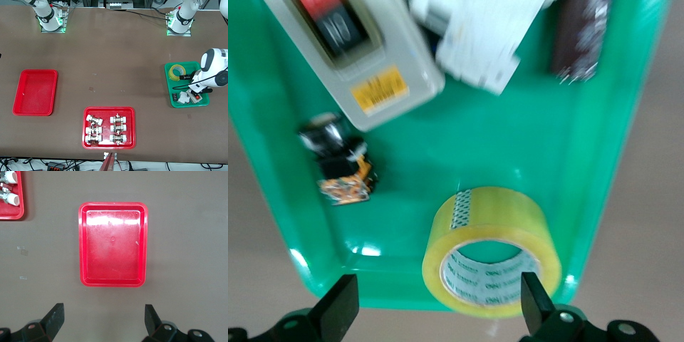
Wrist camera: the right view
Along the camera's viewing axis, the tape seen at (x=492, y=249) is 270 mm out.
The tape seen at (x=492, y=249) is roughly 96 mm across.
